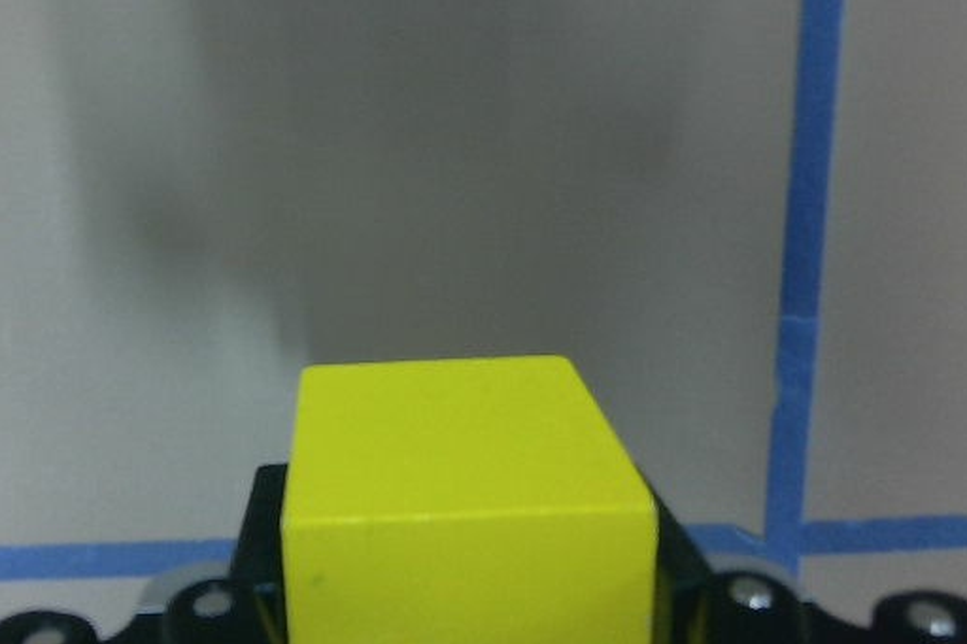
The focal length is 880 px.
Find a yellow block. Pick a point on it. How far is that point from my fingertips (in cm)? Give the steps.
Where the fingertips would meet: at (446, 510), depth ≈ 16.0 cm
Yellow block: at (469, 508), depth ≈ 11.8 cm
Forward = object depth - fingertip depth = 11.8 - 16.0 = -4.2 cm
Right of the fingertips ≈ 0.0 cm
Down from the fingertips ≈ -1.5 cm
Total distance = √(forward² + right² + down²) = √((-4.2)² + 0.0² + (-1.5)²) = 4.5 cm
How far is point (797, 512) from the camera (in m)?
0.224
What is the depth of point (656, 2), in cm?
20.0
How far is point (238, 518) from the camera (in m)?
0.221
